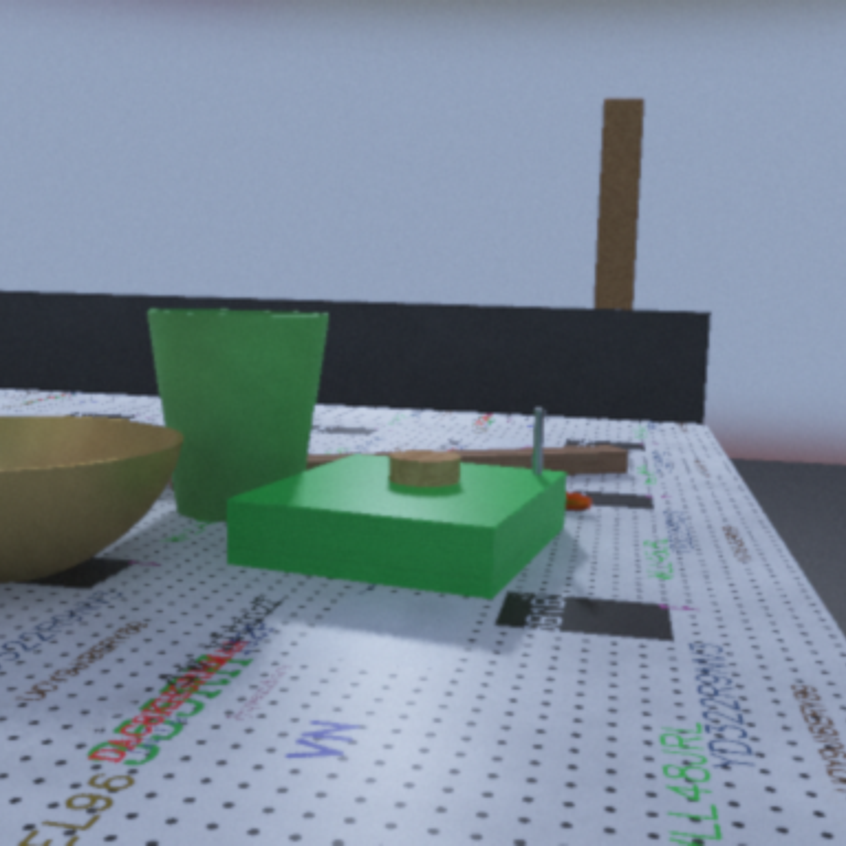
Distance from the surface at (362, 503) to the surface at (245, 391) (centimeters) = 10
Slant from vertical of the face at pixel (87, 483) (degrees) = 15
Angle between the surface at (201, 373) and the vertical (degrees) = 8
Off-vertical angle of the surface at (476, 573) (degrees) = 0
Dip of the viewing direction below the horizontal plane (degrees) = 7
